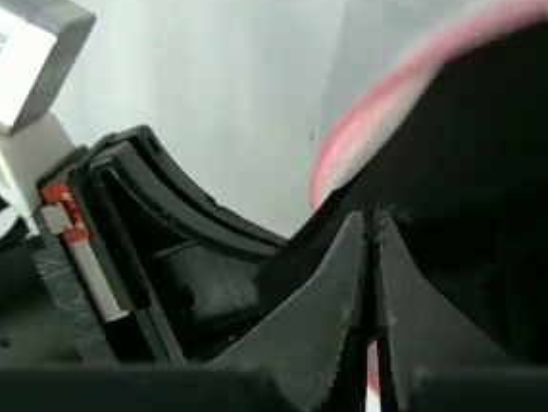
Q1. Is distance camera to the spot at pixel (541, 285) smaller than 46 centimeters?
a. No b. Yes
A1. b

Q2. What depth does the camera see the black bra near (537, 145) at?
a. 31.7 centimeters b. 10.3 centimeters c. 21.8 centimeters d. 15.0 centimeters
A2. c

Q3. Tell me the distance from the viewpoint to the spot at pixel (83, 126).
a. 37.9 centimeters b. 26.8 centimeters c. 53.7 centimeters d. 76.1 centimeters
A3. c

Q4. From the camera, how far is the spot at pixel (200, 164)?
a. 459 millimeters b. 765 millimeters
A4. a

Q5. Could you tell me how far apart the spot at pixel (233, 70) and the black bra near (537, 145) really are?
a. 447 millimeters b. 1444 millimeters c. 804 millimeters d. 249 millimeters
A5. d

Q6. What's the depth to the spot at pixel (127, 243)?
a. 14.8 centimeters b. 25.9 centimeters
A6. b

